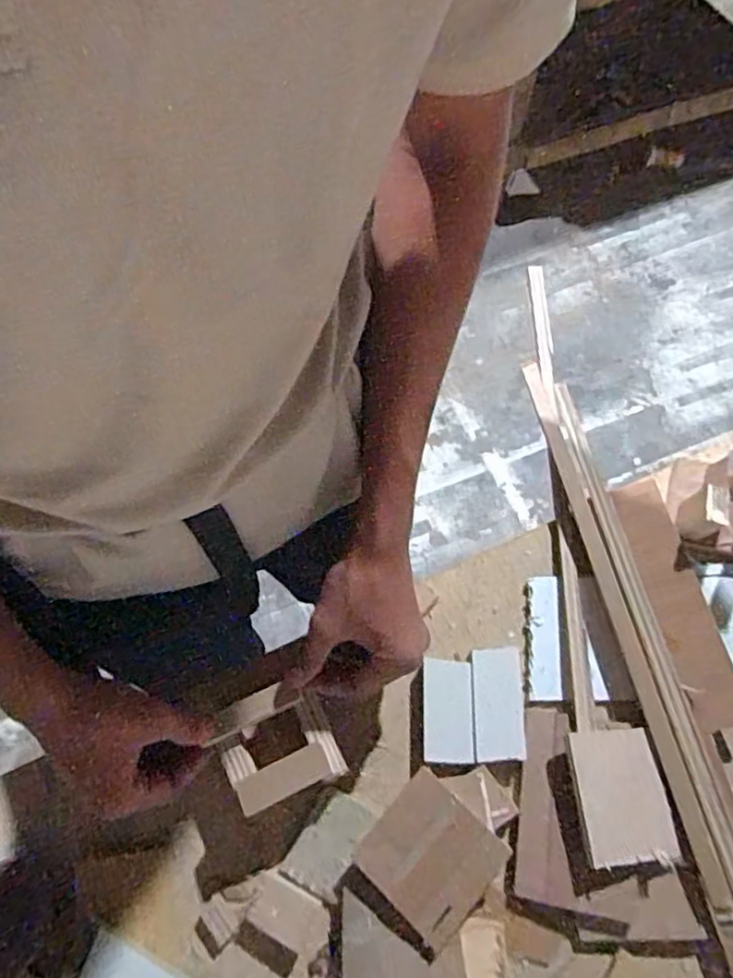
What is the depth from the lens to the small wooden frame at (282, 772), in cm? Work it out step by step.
Edge pixels: (223, 769), (329, 723)
Actual span parallel to the image plane: about 8.4 cm
Apparent span = sqrt((329 - 223)^2 + (769 - 723)^2) = 116 px
Focal length: about 660 px
Depth = focal length * actual span / apparent span = 660 * 8.4 / 116 = 47.8 cm
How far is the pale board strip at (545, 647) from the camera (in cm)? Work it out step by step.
Edge pixels: (542, 575), (547, 703)
Actual span parallel to the image plane: about 10.5 cm
Apparent span = sqrt((547 - 542)^2 + (703 - 575)^2) = 128 px
Depth = focal length * actual span / apparent span = 660 * 10.5 / 128 = 54.1 cm
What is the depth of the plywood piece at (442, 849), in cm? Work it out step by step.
Edge pixels: (383, 812), (476, 906)
Actual span parallel to the image plane: about 9.4 cm
Apparent span = sqrt((476 - 383)^2 + (906 - 812)^2) = 132 px
Depth = focal length * actual span / apparent span = 660 * 9.4 / 132 = 47.0 cm
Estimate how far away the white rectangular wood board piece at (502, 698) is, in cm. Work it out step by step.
Edge pixels: (496, 648), (501, 762)
Actual span parallel to the image plane: about 9.0 cm
Apparent span = sqrt((501 - 496)^2 + (762 - 648)^2) = 114 px
Depth = focal length * actual span / apparent span = 660 * 9.0 / 114 = 52.1 cm
